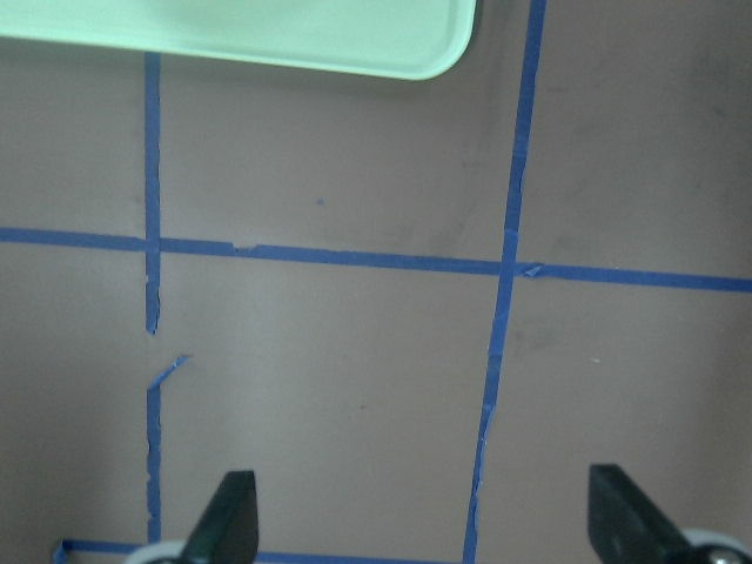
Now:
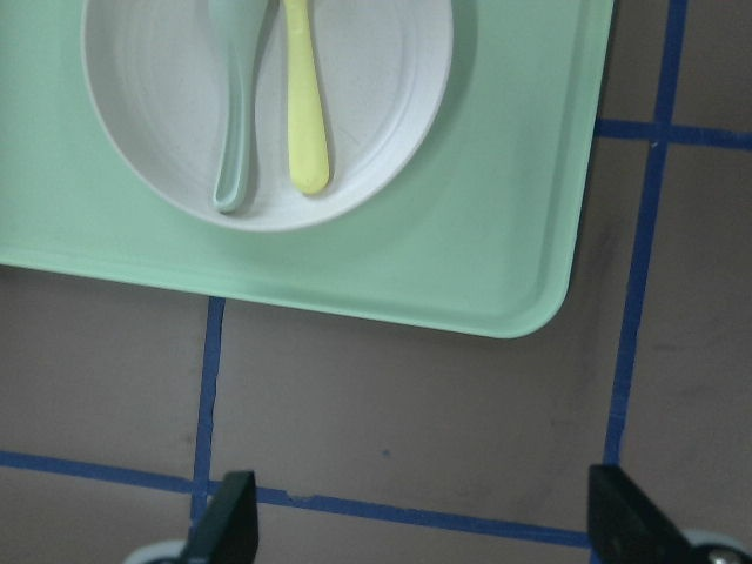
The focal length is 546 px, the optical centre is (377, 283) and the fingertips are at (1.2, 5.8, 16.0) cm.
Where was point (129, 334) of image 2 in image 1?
[71, 100]
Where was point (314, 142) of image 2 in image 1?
out of view
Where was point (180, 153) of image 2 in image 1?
out of view
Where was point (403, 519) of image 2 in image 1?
[337, 261]
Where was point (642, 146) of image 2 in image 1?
out of view
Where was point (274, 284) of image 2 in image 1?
[205, 42]
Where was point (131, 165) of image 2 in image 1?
out of view
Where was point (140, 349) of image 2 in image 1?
[83, 115]
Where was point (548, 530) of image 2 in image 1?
[462, 262]
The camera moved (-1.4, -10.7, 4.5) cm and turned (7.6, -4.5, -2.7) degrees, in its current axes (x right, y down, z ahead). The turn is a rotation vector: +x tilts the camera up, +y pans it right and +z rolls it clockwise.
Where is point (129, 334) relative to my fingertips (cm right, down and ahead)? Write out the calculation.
Match in image 1: (71, 100)
Lens distortion: small
Corrected for the turn = (71, 100) rotated by (-7.6, 4.5, 2.7) degrees = (141, 171)
Shift in y = 171 - 334 = -163 px
Pixels from centre = 171 - 283 = -112 px
Depth = (focal length · move down - pixels from centre · move ahead) / shift = (546 · (-10.7) - (-112) · 4.5) / (-163) = (-5842.2 - (-504)) / (-163) = -5338.2 / (-163) = 32.7 cm
Right of the camera = (x - centre x) · depth / focal length = (129 - 377) · 32.7 / 546 = -14.9 cm
Down from the camera = (y - centre y) · depth / focal length = (334 - 283) · 32.7 / 546 = 3.1 cm
From the fingertips = (right, down, depth) - fingertips = (-14.9, 3.1, 32.7) - (1.2, 5.8, 16.0) = (-16.1, -2.7, 16.7) cm
Is that point where the fingertips would close? no
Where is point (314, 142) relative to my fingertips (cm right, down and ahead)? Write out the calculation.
Match in image 1: out of view, so can't triangulate
Estimated depth ≈ 30.2 cm
Right of the camera = (x - centre x) · depth / focal length = (314 - 377) · 30.2 / 546 = -3.5 cm
Down from the camera = (y - centre y) · depth / focal length = (142 - 283) · 30.2 / 546 = -7.8 cm
From the fingertips = (right, down, depth) - fingertips = (-3.5, -7.8, 30.2) - (1.2, 5.8, 16.0) = (-4.7, -13.6, 14.2) cm
Is that point where the fingertips would close? no
